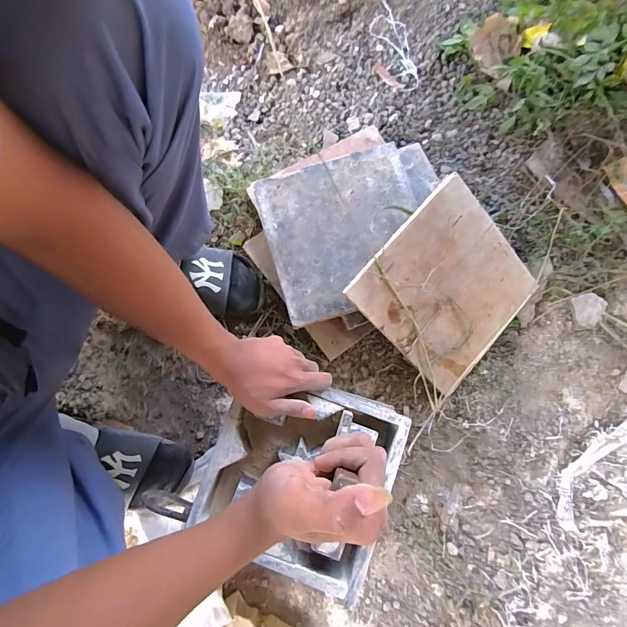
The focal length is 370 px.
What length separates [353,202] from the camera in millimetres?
589

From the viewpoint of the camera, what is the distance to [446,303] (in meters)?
0.562

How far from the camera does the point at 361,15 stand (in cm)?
70.1

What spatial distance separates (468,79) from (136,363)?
0.775m

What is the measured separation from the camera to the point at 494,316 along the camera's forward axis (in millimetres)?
594

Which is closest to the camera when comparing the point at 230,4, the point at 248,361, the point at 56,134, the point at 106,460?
the point at 56,134

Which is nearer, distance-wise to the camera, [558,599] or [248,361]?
[248,361]

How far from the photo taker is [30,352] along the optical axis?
393 millimetres

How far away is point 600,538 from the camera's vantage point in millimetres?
549

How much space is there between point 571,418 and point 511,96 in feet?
1.845

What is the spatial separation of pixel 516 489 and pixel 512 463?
3.7cm

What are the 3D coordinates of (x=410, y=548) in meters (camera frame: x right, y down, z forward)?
(0.148, 0.360, 0.563)

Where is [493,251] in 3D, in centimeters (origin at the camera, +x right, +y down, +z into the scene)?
(27.9, -9.6, 56.9)

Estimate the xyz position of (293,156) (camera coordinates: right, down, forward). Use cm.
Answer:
(-3.6, -28.3, 66.6)

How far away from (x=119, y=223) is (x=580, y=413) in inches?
27.49

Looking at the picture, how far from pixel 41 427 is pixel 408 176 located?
2.023ft

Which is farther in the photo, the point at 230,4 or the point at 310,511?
the point at 230,4

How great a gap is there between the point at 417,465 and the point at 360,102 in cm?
64.6

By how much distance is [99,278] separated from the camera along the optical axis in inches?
11.82

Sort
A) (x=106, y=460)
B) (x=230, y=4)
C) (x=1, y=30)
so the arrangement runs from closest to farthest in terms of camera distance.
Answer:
(x=1, y=30)
(x=106, y=460)
(x=230, y=4)

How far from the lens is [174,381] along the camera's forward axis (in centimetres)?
62.6

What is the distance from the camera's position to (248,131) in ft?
2.305
